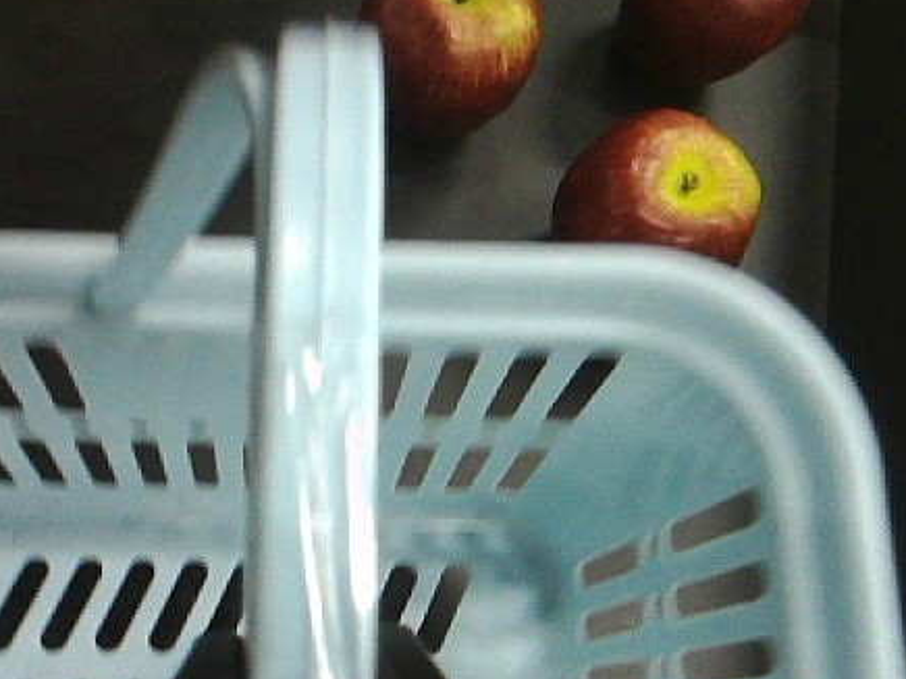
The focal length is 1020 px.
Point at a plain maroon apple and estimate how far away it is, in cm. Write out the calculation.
Location: (663, 179)
Edges: (571, 167), (762, 195)
Size in the image = √((762 - 571)² + (195 - 167)²) = 193 px
Actual size ≈ 7.1 cm
Distance = focal length × actual size / size in the image = 1020 × 7.1 / 193 = 37.5 cm
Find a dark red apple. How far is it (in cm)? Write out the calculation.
Location: (686, 38)
Edges: (614, 37), (784, 37)
Size in the image = 784 - 614 = 170 px
Actual size ≈ 7.3 cm
Distance = focal length × actual size / size in the image = 1020 × 7.3 / 170 = 43.8 cm
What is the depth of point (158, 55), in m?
0.48
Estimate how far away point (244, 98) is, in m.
0.12
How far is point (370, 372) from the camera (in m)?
0.11
